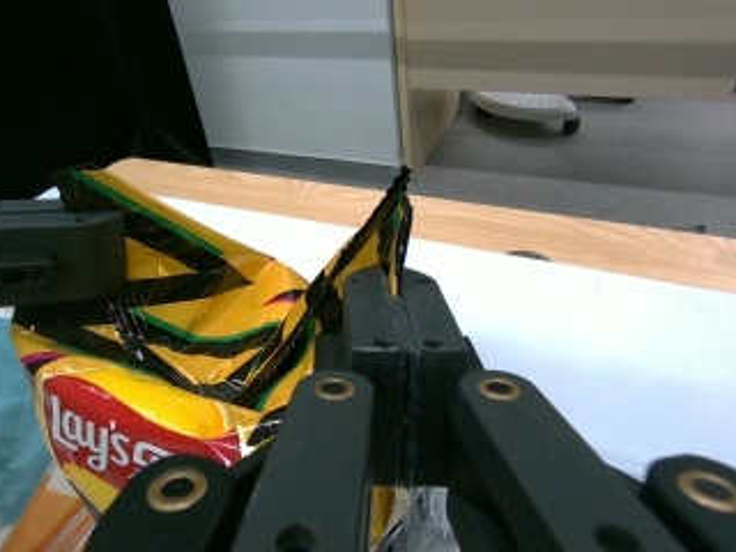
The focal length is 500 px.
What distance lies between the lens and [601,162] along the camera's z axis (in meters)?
1.64

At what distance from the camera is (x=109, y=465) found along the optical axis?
12.3 cm

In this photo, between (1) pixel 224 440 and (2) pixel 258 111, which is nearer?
(1) pixel 224 440

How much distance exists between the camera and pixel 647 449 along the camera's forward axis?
27.1 centimetres

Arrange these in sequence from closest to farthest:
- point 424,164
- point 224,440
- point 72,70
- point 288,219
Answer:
1. point 224,440
2. point 288,219
3. point 72,70
4. point 424,164

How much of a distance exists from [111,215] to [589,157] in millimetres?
1760

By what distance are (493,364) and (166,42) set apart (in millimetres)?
1363

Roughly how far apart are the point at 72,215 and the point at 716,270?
17.12 inches

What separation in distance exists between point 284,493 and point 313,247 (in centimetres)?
39.4

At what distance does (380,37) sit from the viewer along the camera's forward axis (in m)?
1.37

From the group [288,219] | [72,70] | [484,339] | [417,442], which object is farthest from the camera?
[72,70]

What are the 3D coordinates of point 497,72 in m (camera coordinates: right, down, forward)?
(0.343, -0.541, 1.342)

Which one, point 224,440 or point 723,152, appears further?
point 723,152

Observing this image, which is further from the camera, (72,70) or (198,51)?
(198,51)

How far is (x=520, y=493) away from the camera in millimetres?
53

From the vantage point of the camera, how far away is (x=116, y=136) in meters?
1.49

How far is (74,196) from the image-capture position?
13.7 cm

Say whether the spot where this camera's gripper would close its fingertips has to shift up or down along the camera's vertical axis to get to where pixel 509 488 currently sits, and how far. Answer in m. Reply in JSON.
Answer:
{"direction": "down", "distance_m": 0.017}

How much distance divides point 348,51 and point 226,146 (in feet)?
2.08

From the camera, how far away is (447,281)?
0.39 m

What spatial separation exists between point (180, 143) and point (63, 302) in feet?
5.08

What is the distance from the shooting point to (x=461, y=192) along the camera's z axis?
1.60m

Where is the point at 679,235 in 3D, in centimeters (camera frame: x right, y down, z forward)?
(26.0, -3.4, 43.0)

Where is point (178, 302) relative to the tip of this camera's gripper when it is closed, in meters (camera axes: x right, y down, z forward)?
(-0.065, 0.002, 0.048)

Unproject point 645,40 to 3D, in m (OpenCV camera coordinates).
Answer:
(0.634, -0.541, 1.173)

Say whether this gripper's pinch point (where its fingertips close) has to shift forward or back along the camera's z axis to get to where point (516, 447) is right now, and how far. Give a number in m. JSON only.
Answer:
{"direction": "back", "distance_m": 0.054}

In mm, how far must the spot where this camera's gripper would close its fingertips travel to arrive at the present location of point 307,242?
340
